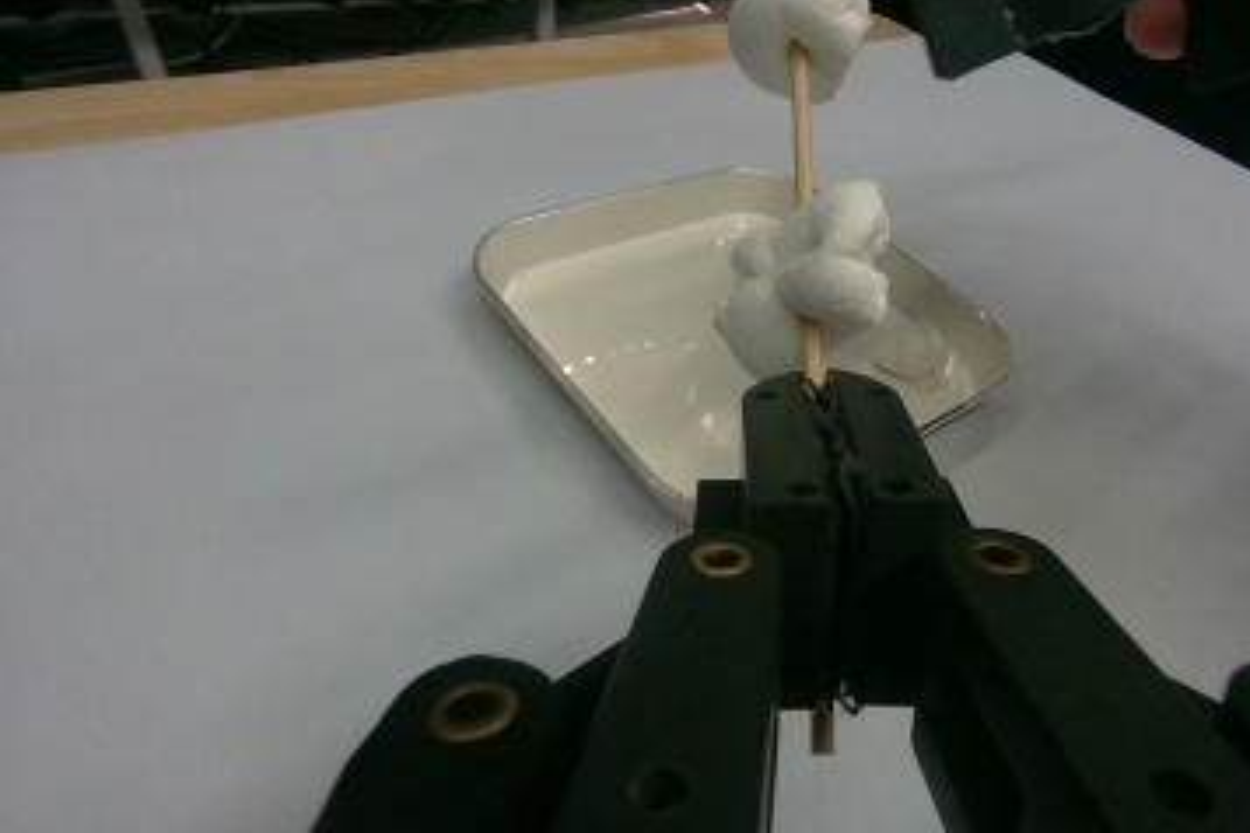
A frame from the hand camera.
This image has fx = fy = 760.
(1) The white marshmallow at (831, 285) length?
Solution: 0.7 in
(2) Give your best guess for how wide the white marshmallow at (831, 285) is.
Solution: 0.4 in
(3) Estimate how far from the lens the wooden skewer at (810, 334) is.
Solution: 4.8 in
